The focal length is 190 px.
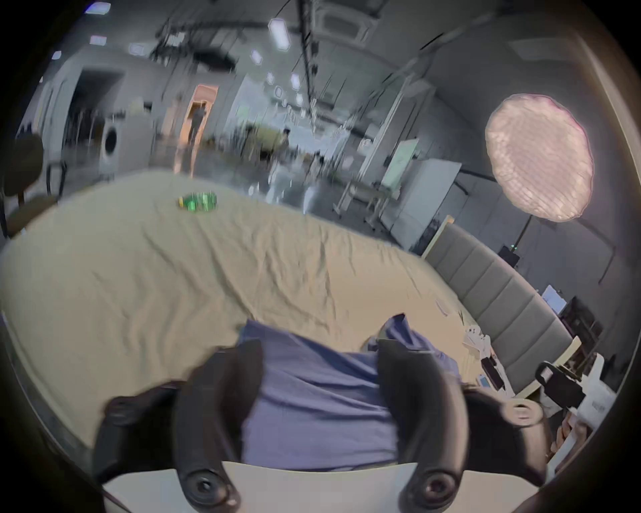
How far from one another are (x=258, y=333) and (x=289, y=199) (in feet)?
9.708

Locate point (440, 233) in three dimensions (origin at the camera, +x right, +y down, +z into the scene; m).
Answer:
(0.875, -0.172, 1.214)

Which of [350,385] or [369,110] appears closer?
[350,385]

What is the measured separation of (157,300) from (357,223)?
3362 mm

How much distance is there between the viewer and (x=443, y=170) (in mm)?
2590

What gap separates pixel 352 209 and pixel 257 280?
4165 millimetres

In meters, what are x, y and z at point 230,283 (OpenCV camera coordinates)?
(-0.197, 0.056, 0.385)

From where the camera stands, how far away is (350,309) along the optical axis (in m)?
0.493

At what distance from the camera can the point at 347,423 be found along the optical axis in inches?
9.08

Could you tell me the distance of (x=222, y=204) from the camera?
68.9 centimetres

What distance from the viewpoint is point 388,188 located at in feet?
12.143

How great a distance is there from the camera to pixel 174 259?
35.4cm

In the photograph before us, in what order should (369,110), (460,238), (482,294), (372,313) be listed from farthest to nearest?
(369,110) → (460,238) → (482,294) → (372,313)

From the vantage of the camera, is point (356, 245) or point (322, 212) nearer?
point (356, 245)

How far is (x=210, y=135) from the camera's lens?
500.2cm

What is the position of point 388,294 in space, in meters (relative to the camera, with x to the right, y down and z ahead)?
(0.244, 0.135, 0.651)

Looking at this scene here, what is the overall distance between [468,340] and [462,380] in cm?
29.0

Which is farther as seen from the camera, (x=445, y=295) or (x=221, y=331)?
(x=445, y=295)

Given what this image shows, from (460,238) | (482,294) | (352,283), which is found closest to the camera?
(352,283)

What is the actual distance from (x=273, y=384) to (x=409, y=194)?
13.207 feet

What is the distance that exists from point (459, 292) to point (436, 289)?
19.6 centimetres

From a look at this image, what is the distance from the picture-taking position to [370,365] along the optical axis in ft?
1.130

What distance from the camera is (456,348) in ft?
1.748
